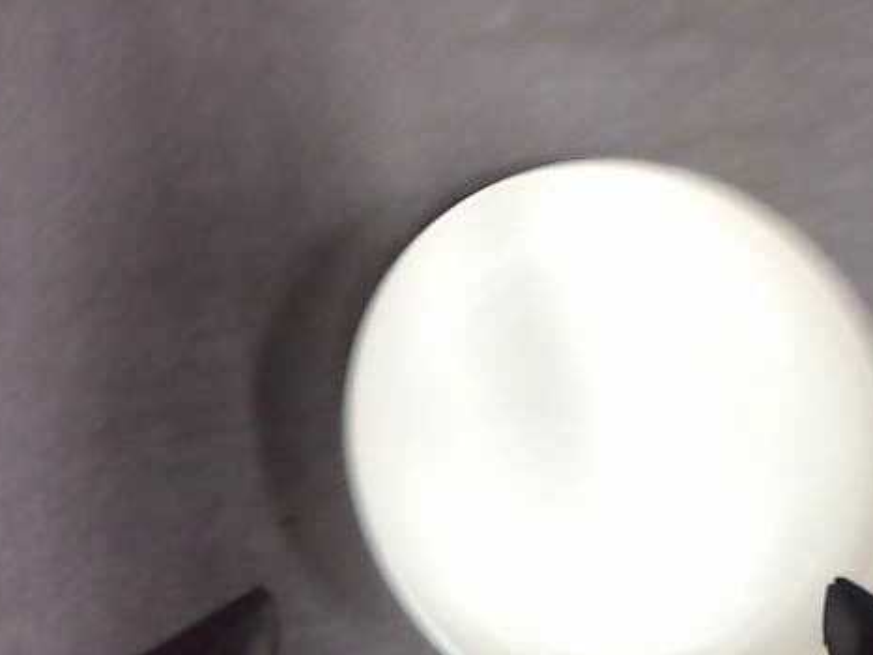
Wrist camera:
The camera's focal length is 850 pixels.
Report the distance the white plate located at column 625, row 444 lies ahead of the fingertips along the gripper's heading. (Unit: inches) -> Close to 7.4in.
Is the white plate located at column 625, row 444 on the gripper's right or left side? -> It's right for the white plate located at column 625, row 444.
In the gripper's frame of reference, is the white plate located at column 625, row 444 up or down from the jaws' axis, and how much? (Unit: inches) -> The gripper should go 2.2in down.
